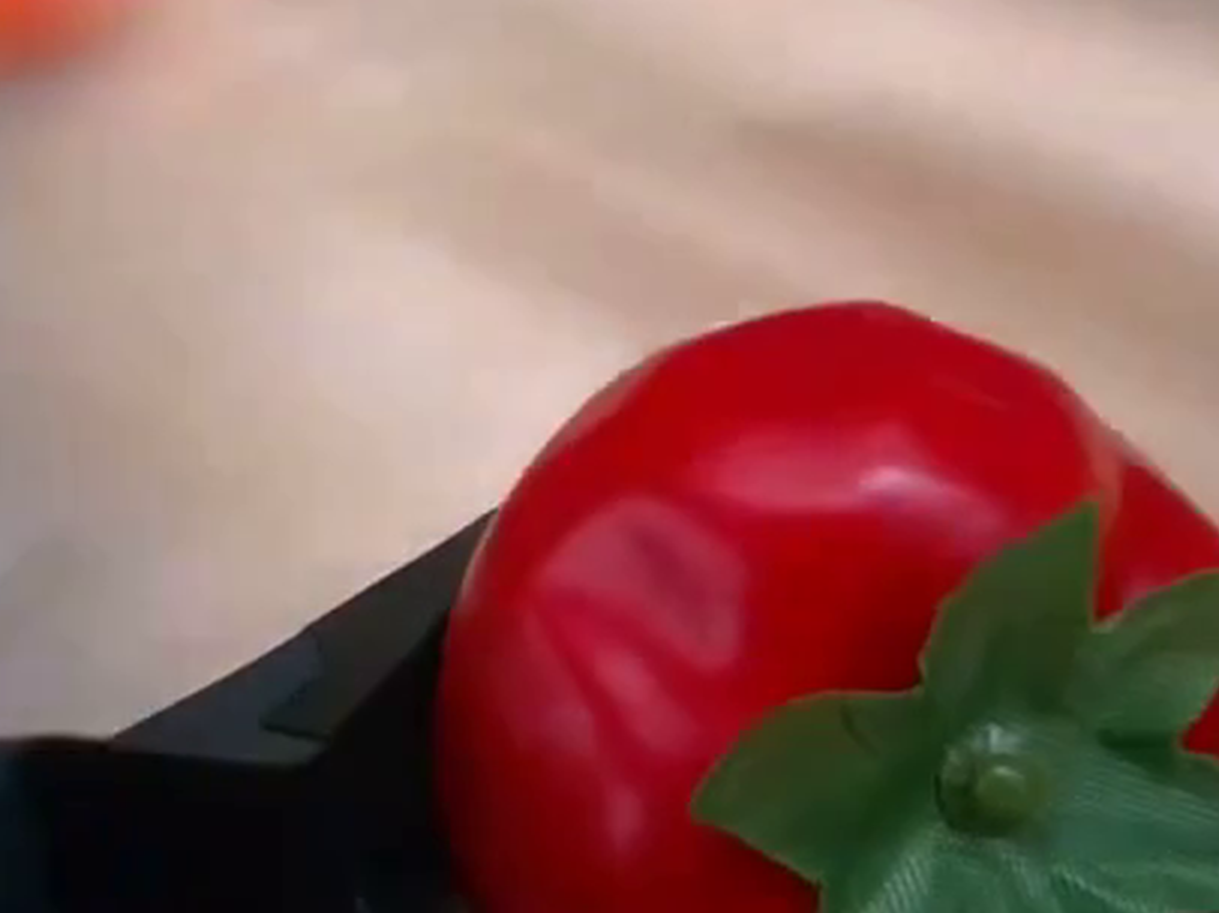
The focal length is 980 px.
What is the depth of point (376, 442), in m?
0.31
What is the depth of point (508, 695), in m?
0.07
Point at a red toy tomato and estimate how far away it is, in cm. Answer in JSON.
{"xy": [776, 491], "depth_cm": 6.9}
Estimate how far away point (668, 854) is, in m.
0.06
